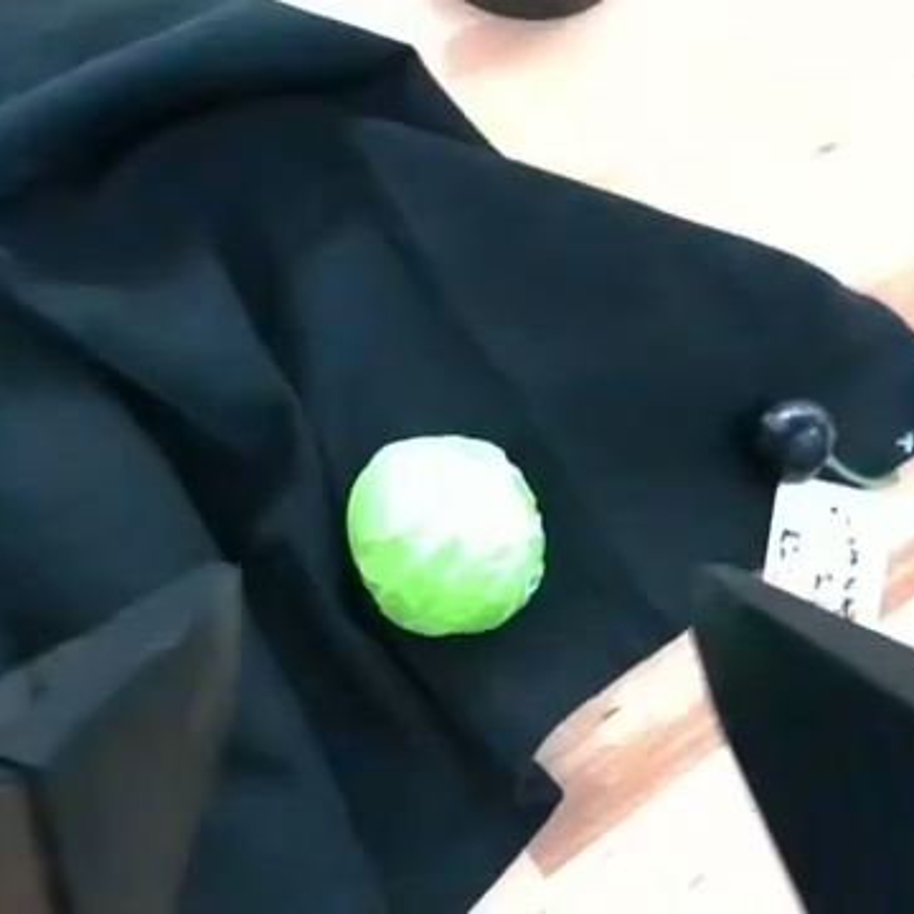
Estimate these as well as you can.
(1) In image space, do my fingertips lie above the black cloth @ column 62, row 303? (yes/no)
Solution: No.
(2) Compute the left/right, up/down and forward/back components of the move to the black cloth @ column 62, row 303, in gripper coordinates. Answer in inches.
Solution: 3.5 in left; 1.0 in up; 3.6 in forward.
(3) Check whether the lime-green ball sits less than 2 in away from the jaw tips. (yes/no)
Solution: No.
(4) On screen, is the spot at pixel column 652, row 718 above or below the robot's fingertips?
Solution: Below.
